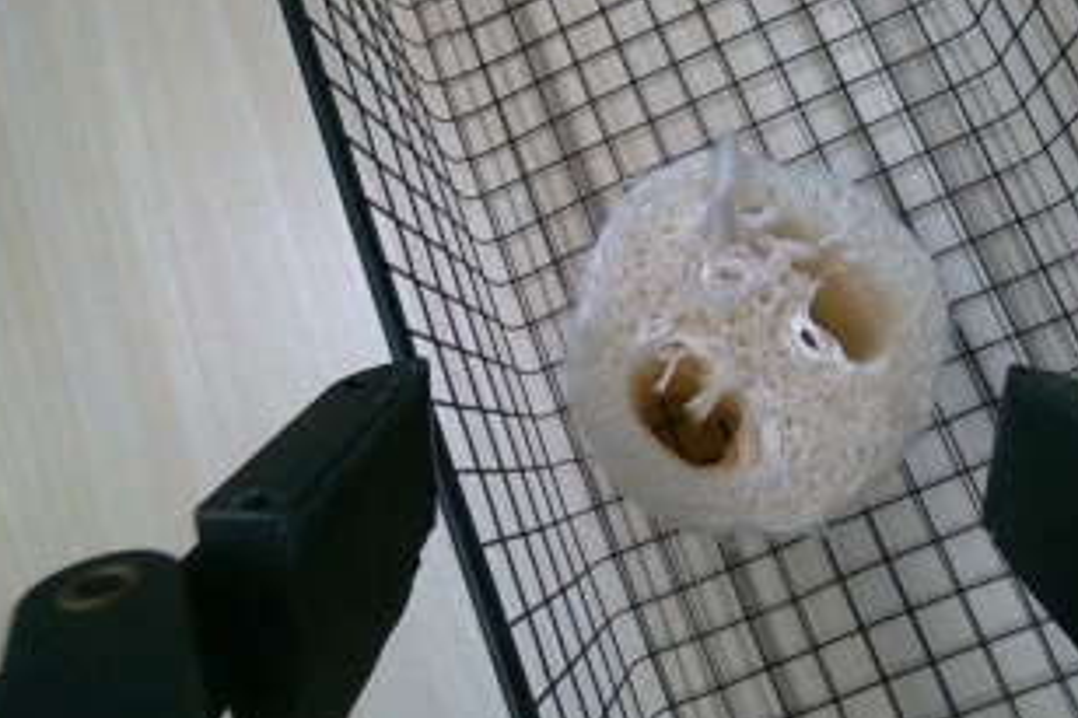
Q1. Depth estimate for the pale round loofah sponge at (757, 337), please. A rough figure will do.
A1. 12 cm

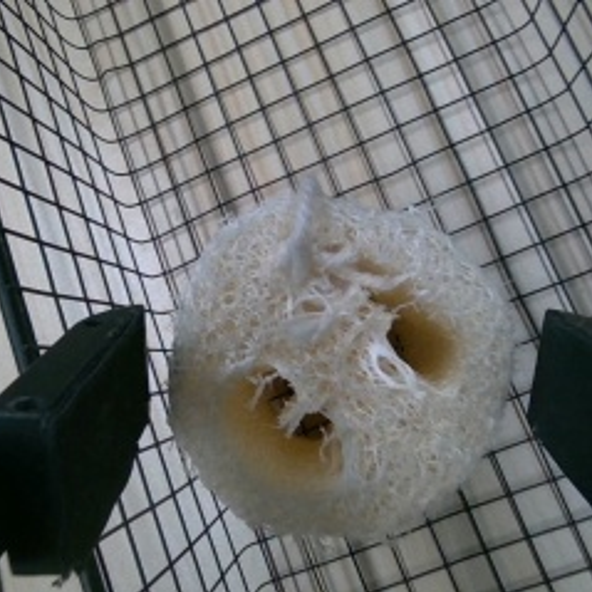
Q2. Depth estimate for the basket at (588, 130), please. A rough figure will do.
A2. 16 cm

